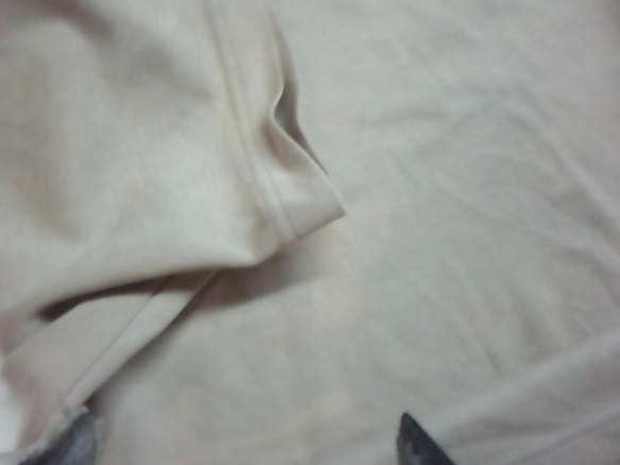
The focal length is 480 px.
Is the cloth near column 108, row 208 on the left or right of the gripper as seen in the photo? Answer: left
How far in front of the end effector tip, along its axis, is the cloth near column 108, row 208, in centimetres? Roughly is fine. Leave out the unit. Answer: 10
